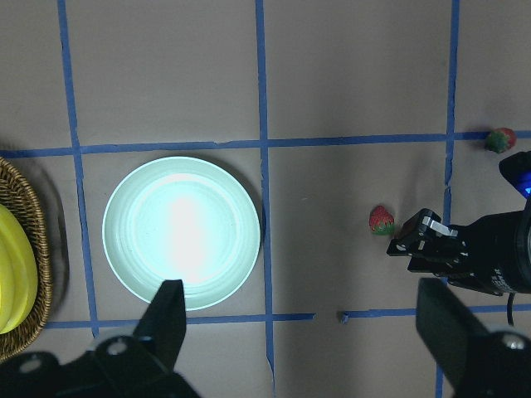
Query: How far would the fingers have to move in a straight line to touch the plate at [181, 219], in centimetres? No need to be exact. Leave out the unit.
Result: 36
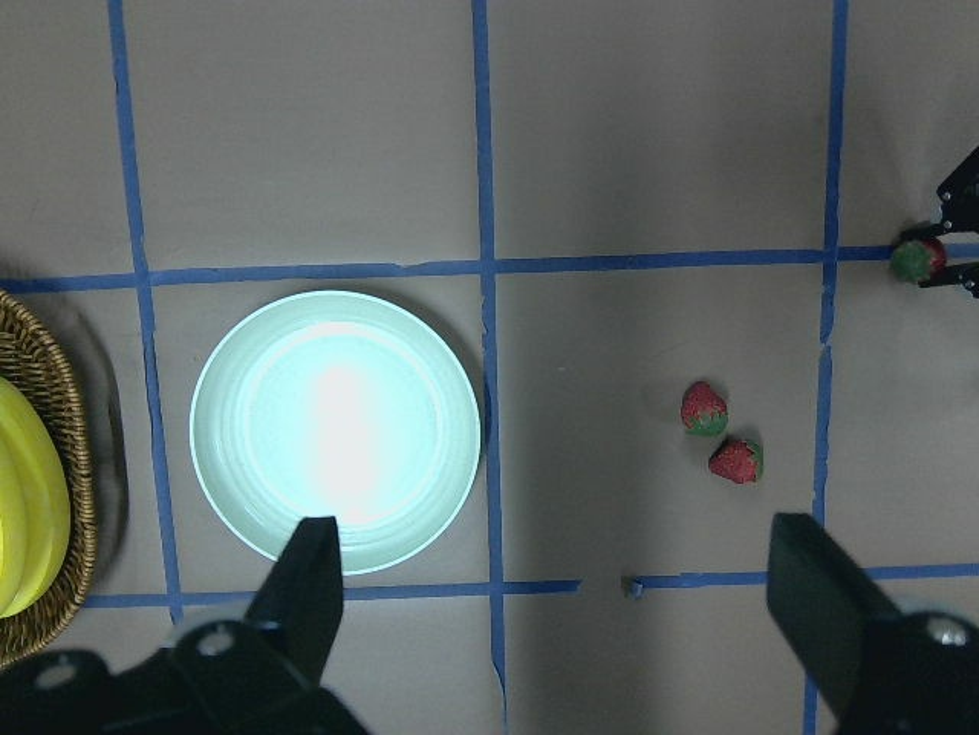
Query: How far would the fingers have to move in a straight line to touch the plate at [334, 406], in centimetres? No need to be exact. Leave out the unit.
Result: 36
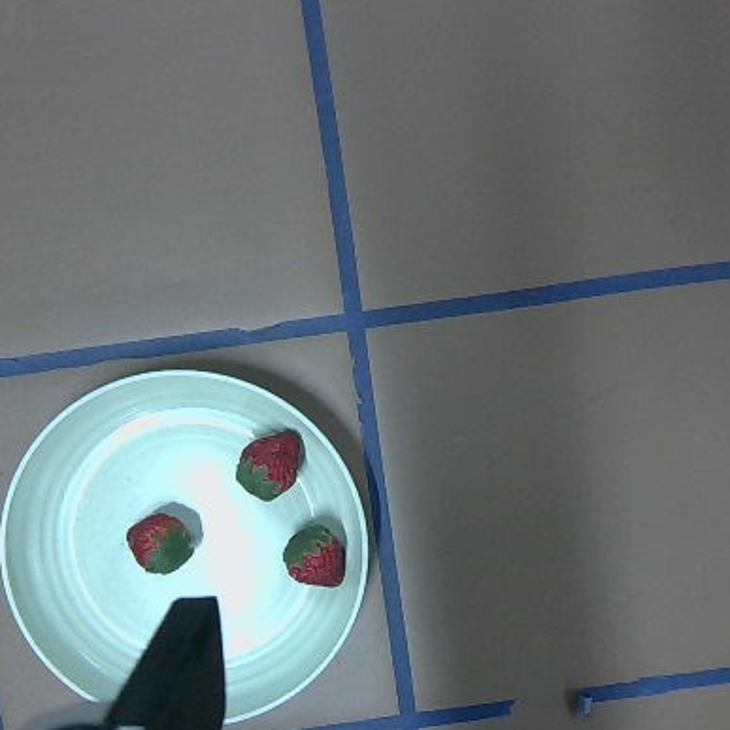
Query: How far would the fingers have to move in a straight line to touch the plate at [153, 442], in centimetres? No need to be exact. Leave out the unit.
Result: 36
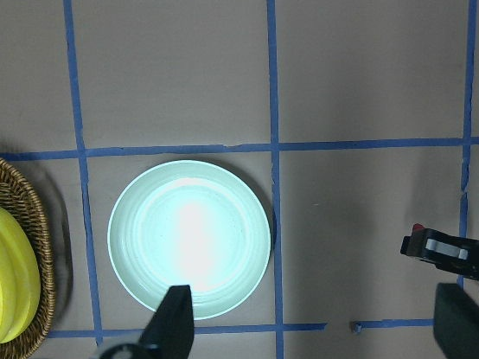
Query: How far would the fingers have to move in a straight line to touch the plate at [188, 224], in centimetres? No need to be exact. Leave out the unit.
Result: 37
